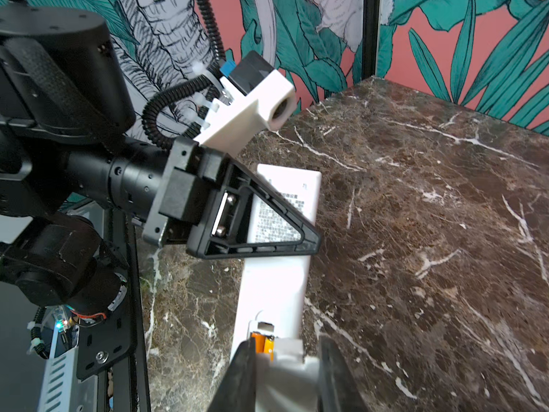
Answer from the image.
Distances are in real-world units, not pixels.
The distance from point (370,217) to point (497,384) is 22.2 cm.
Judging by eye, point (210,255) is 16.2 cm from the camera.
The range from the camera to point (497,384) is 21.7 cm.
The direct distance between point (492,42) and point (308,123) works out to 37.8 cm.
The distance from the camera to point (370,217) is 37.8 cm.
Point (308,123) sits 60.9 cm from the camera.
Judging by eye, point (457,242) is 31.8 cm from the camera.
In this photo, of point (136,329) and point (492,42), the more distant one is point (492,42).
